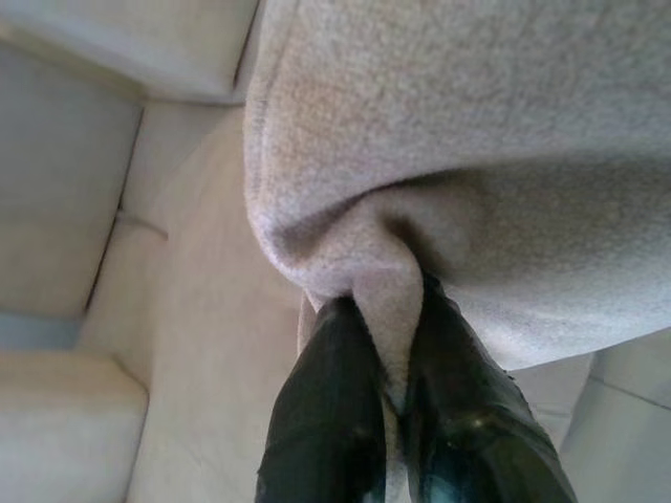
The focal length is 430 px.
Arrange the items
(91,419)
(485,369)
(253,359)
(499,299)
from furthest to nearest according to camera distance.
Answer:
(91,419), (253,359), (499,299), (485,369)

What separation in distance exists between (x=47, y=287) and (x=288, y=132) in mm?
1113

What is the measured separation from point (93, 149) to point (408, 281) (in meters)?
1.078

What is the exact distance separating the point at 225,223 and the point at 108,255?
1.474 ft

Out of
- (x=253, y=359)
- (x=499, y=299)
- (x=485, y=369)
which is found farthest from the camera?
(x=253, y=359)

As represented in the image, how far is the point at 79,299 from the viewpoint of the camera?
100.6 centimetres

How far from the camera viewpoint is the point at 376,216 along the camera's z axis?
0.211 feet

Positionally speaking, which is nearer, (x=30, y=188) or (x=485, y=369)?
(x=485, y=369)

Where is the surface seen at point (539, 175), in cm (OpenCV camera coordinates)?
(3.1, -1.2, 6.6)

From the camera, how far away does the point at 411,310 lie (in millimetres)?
65

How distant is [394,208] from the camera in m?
0.065

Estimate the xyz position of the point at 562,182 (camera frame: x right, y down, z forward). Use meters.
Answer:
(0.034, -0.011, 0.066)

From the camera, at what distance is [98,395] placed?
0.818m

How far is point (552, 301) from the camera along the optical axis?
0.085m

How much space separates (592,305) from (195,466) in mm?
768

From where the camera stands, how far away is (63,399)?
2.617 feet

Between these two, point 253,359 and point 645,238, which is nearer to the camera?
point 645,238

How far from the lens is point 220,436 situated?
66.1 centimetres

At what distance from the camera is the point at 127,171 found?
1.006 metres

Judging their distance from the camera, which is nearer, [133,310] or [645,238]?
[645,238]

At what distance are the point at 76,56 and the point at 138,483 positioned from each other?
883 mm

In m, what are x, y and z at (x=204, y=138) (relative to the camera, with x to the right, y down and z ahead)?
(-0.259, -0.219, 0.830)

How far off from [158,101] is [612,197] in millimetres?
1066
